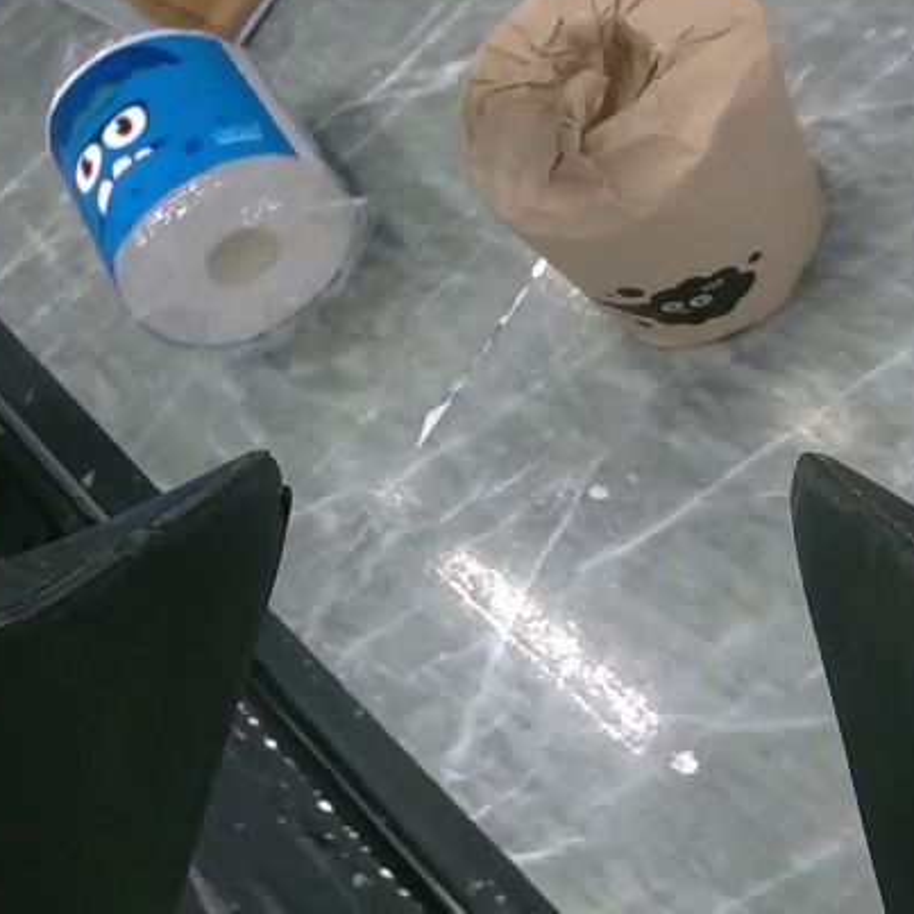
If the goal is to get the kraft-brown paper towel roll nearer the photo's vertical midline, should I tap its right or left side?
right
Say the kraft-brown paper towel roll is blown rightward. Does it drift toward the edge or the middle of the image?
the edge
